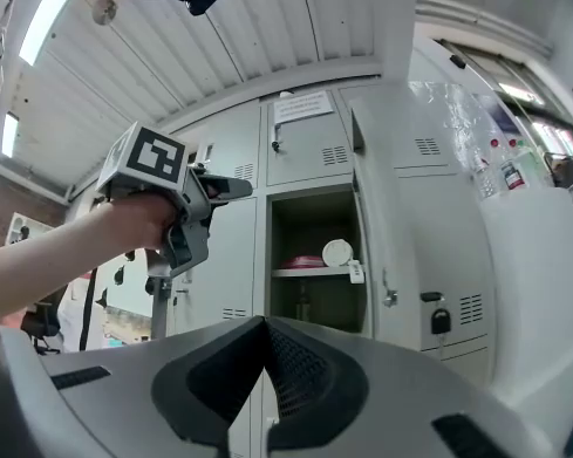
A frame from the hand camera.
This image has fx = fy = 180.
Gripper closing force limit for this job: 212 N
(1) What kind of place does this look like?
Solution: It looks like an indoor room with tall grey metal lockers and a ribbed white ceiling.
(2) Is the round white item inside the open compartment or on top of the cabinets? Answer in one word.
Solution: Inside
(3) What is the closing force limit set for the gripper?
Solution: 212 N
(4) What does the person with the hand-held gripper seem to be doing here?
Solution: Opening or reaching into a locker
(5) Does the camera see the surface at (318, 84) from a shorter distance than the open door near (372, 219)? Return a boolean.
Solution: false
